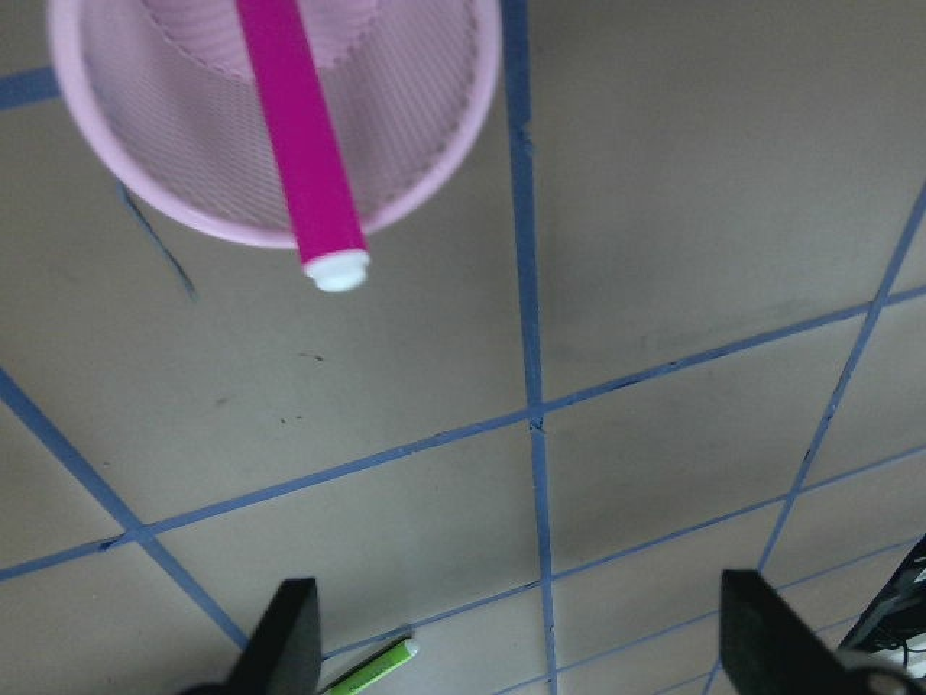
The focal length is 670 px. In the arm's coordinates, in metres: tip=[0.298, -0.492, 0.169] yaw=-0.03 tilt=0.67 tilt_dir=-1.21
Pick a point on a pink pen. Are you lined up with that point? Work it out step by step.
Pink pen: pixel (313, 177)
Going straight down, the gripper lands at: (368, 223)
Offset right in the picture ~ -0.025 m
Offset up in the picture ~ 0.081 m
Picture right, in the arm's axes = (cos(yaw), sin(yaw)) = (cos(-0.03), sin(-0.03)) = (1.000, -0.030)
Picture up, in the arm's axes = (-sin(yaw), cos(yaw)) = (0.030, 1.000)
Move = offset right * picture right + offset up * picture up = -0.025 * (1.000, -0.030) + 0.081 * (0.030, 1.000) = (-0.023, 0.082) m
Target = tip + move = (0.298, -0.492) + (-0.023, 0.082) = (0.275, -0.410) m
Distance to move = sqrt((-0.023)**2 + 0.082**2) = 0.085 m
Lined up (within 0.02 m)? 0.085 >= 0.02, so no
